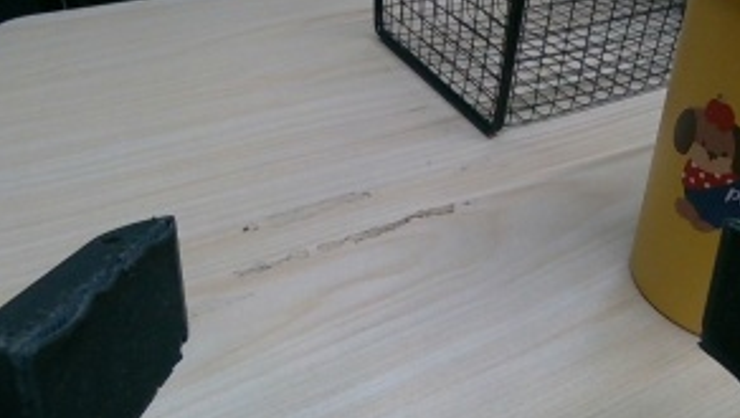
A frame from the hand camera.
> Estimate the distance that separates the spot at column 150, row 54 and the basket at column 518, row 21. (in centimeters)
~25.0 centimeters
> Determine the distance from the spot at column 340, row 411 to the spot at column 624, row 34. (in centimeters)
~32.7 centimeters
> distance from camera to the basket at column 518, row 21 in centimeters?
~23.4 centimeters
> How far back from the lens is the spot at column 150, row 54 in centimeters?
~36.9 centimeters
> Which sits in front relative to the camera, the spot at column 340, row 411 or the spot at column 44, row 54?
The spot at column 340, row 411
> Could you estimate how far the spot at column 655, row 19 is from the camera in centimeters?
~38.9 centimeters
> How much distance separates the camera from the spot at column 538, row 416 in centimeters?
~16.2 centimeters
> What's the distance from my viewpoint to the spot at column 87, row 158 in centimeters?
~27.8 centimeters
